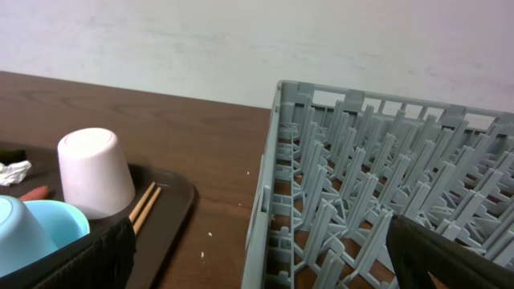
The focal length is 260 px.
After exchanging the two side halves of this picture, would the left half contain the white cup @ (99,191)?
no
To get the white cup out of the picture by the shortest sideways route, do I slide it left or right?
left
